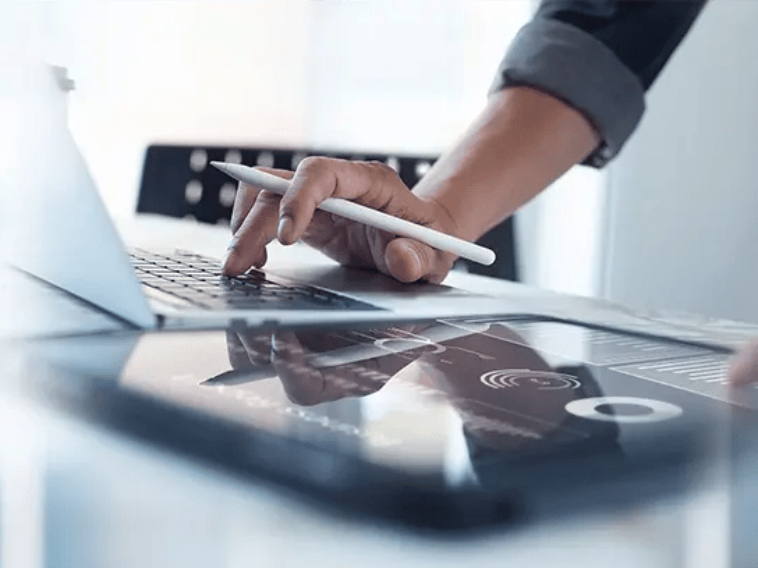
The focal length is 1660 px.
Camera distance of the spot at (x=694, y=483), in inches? 23.3 in
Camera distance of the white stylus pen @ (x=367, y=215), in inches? 36.3 in
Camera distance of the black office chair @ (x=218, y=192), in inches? 67.7 in
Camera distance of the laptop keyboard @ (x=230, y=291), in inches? 34.8 in
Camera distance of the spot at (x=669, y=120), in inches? 74.5 in
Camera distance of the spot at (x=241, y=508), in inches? 22.6 in
